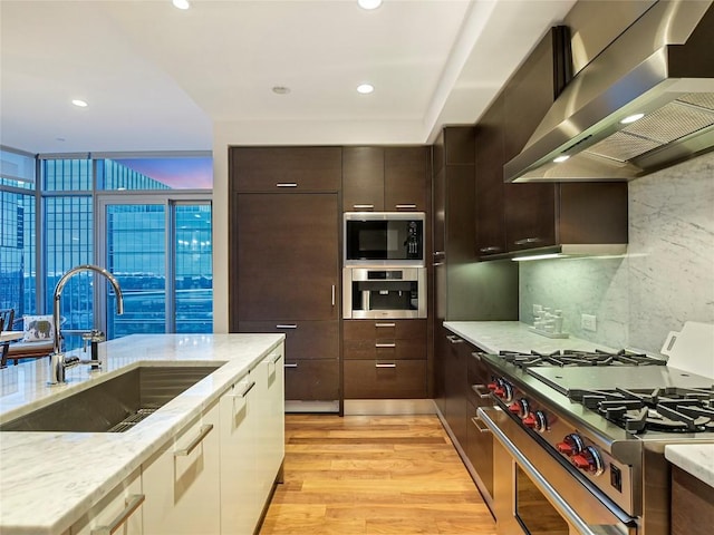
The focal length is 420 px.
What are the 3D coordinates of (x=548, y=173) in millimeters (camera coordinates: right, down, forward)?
(836, -412, 1819)

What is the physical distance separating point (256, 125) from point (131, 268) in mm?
2861

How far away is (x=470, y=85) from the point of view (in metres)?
2.57

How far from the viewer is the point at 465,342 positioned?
2623mm

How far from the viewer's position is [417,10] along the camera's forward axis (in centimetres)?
221

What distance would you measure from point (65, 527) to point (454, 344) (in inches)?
99.6

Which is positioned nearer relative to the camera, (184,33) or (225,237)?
(184,33)

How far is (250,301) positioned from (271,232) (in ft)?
2.21

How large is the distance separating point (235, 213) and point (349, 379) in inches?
73.9

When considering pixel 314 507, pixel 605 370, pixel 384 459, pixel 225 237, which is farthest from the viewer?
pixel 225 237

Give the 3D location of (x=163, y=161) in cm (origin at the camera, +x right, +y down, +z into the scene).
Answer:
(-252, -138, 541)

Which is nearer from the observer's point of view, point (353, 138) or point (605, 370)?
point (605, 370)

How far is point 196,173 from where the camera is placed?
541 cm

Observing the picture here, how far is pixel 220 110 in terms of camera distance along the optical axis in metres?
3.65

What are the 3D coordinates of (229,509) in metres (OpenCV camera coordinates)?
(-0.48, 0.91, 1.55)

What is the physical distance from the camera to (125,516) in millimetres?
826

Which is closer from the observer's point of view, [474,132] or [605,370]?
[605,370]

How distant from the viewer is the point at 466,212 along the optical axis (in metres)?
3.37

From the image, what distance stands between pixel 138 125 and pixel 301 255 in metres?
2.29

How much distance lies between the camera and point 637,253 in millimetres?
1903

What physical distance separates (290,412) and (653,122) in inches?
140

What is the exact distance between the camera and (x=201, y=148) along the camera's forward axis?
5.27 m

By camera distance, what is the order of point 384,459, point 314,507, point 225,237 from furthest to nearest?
point 225,237 → point 384,459 → point 314,507
